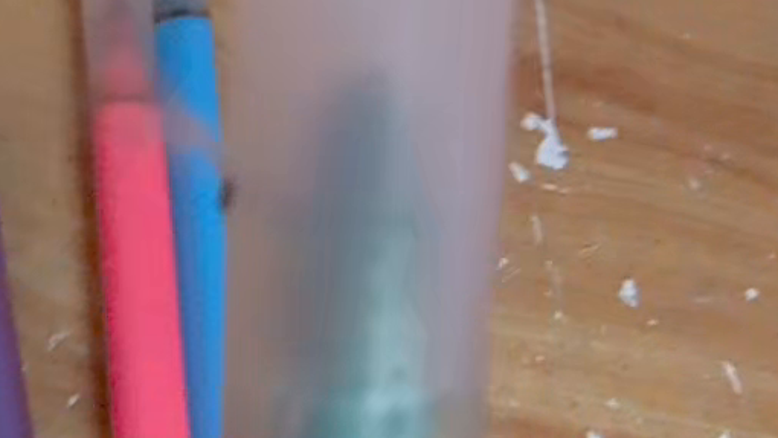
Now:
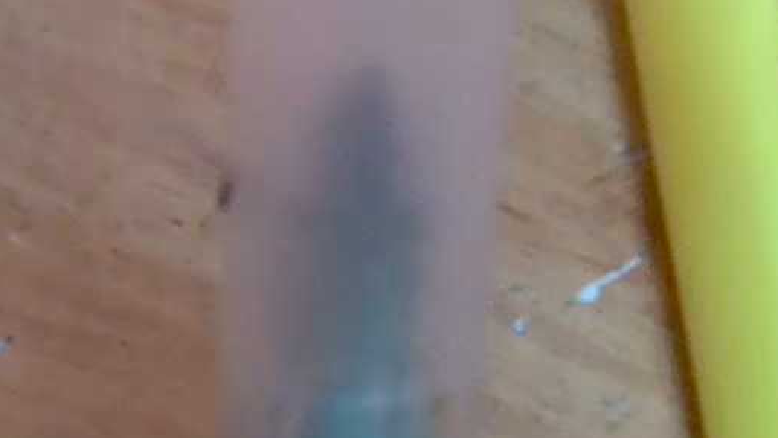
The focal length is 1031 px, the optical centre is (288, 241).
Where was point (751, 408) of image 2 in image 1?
out of view
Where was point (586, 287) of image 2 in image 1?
out of view
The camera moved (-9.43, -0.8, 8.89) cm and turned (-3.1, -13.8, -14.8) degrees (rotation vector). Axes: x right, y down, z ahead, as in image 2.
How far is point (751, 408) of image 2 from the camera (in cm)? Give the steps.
In image 1: out of view, so can't triangulate
Depth by eye ≈ 10.5 cm
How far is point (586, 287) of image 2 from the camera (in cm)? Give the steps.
In image 1: out of view, so can't triangulate
Depth by eye ≈ 11.3 cm
